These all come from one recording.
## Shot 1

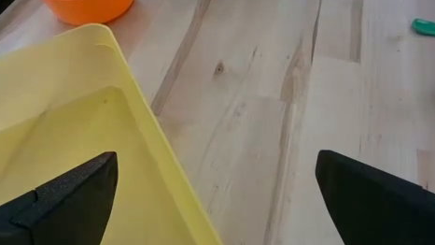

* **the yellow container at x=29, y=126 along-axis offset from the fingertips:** 15.3 cm.
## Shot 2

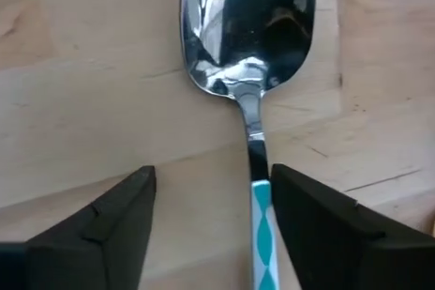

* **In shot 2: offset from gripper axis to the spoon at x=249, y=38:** 1.0 cm to the right, then 4.8 cm up.
